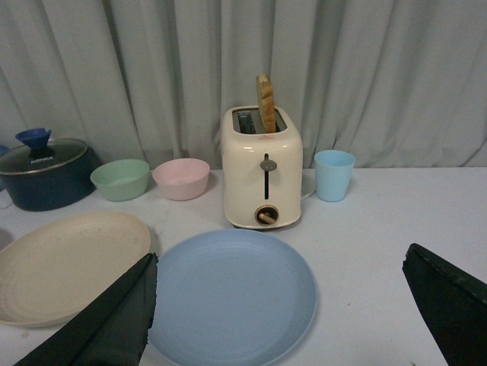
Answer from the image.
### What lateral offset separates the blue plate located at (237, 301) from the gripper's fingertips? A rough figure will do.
left: 16 millimeters

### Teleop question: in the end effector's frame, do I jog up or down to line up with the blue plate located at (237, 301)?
down

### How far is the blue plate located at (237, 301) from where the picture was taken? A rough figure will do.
392 millimeters

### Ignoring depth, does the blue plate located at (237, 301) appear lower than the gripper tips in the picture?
yes

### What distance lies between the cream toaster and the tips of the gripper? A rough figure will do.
350 millimeters

